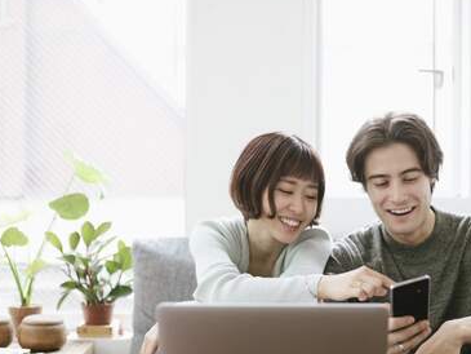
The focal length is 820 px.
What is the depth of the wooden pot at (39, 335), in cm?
278.8
